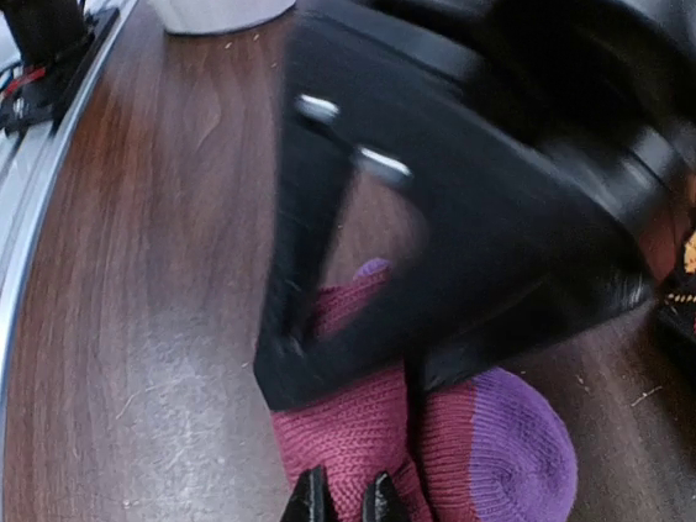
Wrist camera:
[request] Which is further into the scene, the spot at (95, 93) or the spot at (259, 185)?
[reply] It would be the spot at (95, 93).
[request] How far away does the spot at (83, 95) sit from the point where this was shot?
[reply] I'd estimate 238 mm.
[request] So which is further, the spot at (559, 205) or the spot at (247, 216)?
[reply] The spot at (247, 216), by depth.
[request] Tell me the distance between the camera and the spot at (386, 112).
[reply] I'd estimate 45 mm.
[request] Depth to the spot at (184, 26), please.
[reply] About 265 mm.
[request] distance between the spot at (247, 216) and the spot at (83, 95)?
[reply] The distance is about 187 mm.
